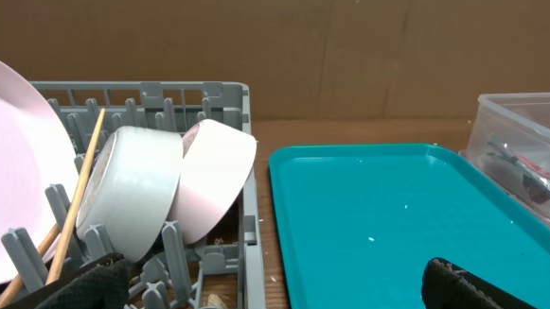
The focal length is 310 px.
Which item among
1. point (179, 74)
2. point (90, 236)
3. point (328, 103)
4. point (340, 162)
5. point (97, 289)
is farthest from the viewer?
point (328, 103)

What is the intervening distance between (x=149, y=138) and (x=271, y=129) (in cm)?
35.2

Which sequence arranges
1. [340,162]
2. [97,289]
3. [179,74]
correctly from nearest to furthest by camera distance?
[97,289]
[340,162]
[179,74]

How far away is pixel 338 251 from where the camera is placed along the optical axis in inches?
12.47

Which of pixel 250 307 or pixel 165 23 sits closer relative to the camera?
pixel 250 307

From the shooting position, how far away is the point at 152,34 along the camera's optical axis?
20.76 inches

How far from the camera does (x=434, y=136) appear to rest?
0.579 m

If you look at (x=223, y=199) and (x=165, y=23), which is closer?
(x=223, y=199)

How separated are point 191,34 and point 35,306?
0.535 meters

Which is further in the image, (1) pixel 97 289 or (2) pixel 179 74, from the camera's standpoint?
(2) pixel 179 74

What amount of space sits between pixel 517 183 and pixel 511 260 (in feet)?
0.453

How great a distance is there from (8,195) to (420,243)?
40.0 cm

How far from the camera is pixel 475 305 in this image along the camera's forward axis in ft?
0.232

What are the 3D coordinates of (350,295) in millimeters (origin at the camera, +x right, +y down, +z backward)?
(68, 127, -273)

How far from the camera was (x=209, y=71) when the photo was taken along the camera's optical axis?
0.567m

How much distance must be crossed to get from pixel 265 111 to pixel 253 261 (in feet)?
1.521

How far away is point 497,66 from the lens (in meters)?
0.621

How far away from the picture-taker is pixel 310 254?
1.023ft

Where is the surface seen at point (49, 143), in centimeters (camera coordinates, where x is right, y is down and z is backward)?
(-22.3, -1.1, -30.3)

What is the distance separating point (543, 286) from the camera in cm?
28.7

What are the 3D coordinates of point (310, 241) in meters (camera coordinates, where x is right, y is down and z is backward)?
(0.038, 0.094, -0.329)

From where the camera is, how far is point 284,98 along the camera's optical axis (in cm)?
60.7

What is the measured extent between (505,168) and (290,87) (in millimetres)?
371
